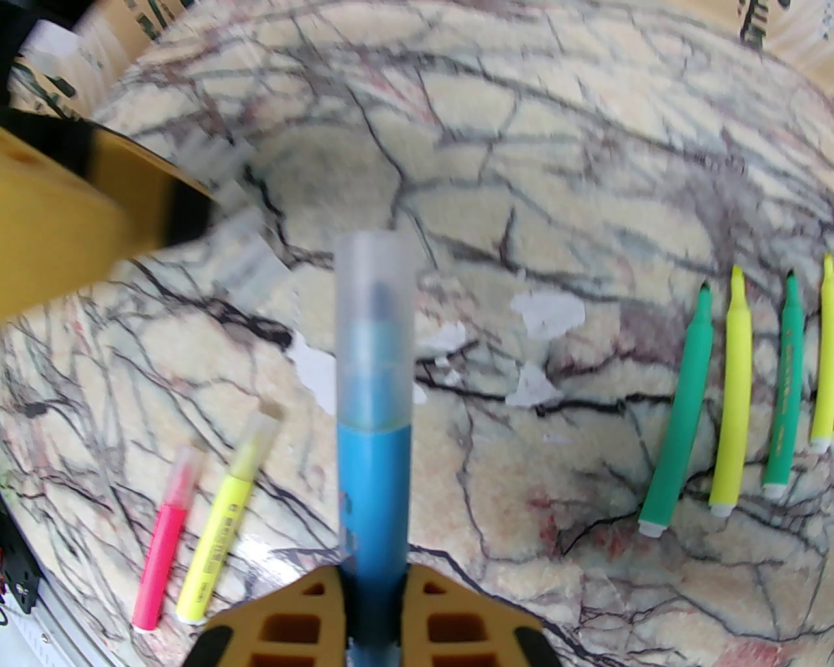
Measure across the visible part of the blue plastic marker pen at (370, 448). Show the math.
Actual span: about 1.3 cm
Edges: (338, 449), (410, 448)
Apparent span = sqrt((410 - 338)^2 + (449 - 448)^2) = 72 px
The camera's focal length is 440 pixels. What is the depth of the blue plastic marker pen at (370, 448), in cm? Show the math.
Distance from the camera = focal length * actual span / apparent span = 440 * 1.3 / 72 = 7.9 cm
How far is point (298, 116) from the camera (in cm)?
28.5
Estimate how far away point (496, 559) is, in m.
0.168
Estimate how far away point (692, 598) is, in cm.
13.0
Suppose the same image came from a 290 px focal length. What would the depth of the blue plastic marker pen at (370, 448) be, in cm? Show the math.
Distance from the camera = focal length * actual span / apparent span = 290 * 1.3 / 72 = 5.2 cm
